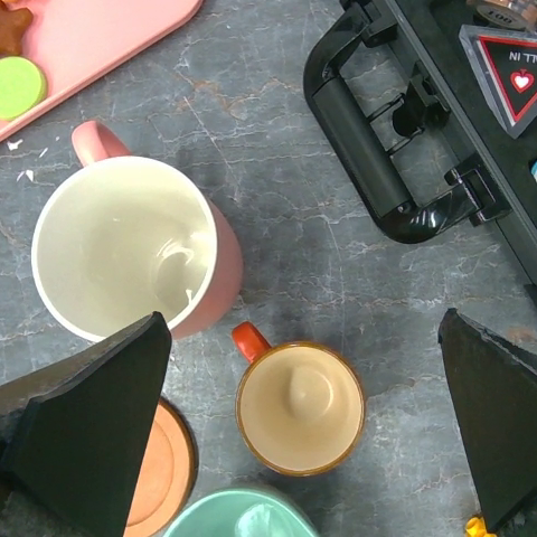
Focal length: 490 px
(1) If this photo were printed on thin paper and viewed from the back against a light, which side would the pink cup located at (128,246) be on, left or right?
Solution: right
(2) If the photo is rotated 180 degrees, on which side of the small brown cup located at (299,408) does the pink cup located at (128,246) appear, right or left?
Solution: right
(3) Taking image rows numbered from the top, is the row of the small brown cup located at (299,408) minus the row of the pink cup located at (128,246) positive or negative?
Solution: positive
